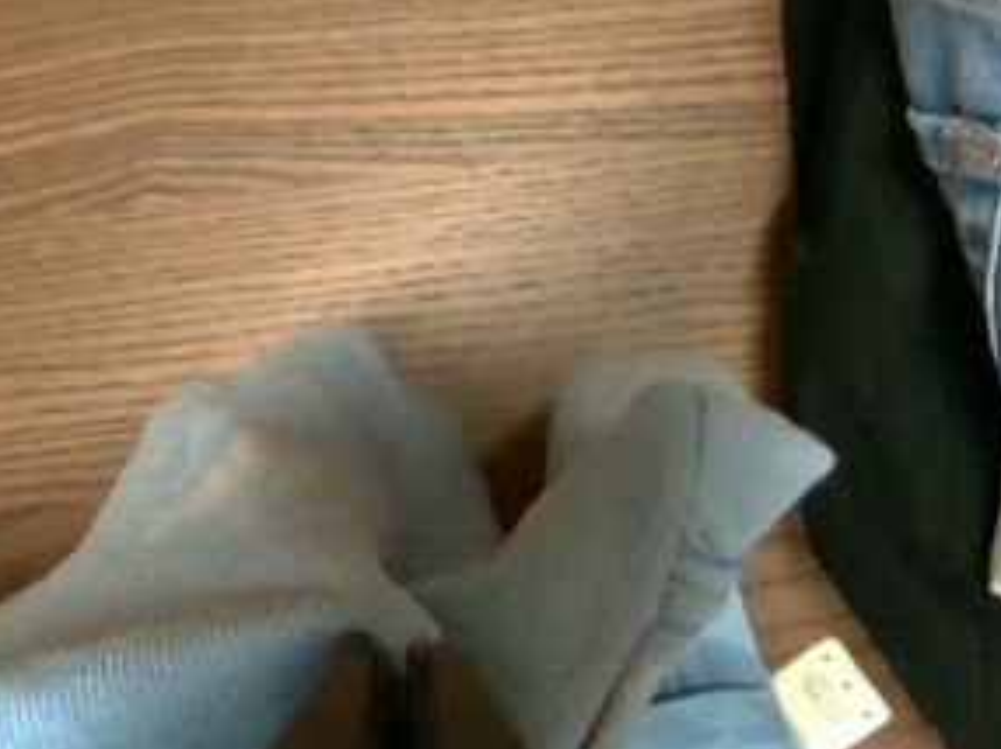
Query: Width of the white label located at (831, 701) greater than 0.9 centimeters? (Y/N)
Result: Y
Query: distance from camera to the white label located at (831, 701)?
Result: around 294 millimeters
